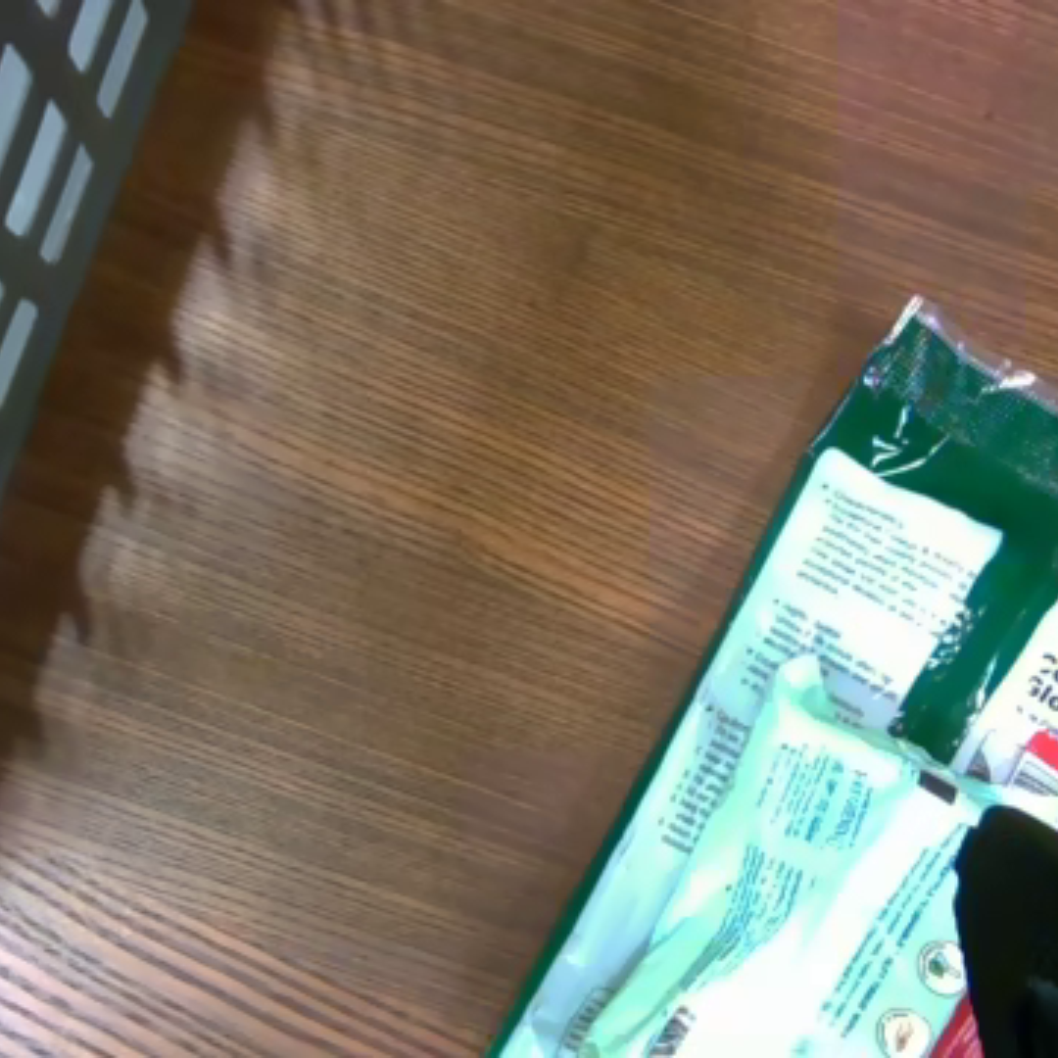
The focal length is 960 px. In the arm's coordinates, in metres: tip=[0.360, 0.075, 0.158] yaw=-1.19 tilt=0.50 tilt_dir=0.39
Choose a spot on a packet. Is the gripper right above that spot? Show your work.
Packet: pixel (1038, 592)
Spot straight below the gripper: (462, 678)
Offset right in the picture ≈ 0.154 m
Offset up in the picture ≈ 0.026 m
Picture right, in the arm's axes = (cos(yaw), sin(yaw)) = (cos(-1.19), sin(-1.19)) = (0.372, -0.928)
Picture up, in the arm's axes = (-sin(yaw), cos(yaw)) = (0.928, 0.372)
Move = offset right · picture right + offset up · picture up = 0.154 · (0.372, -0.928) + 0.026 · (0.928, 0.372) = (0.081, -0.133) m
New position = tip + move = (0.360, 0.075) + (0.081, -0.133) = (0.441, -0.058) m
Length of the move = √(0.081² + (-0.133)²) = 0.156 m
Lined up (within 0.02 m)? 0.156 ≥ 0.02, so no
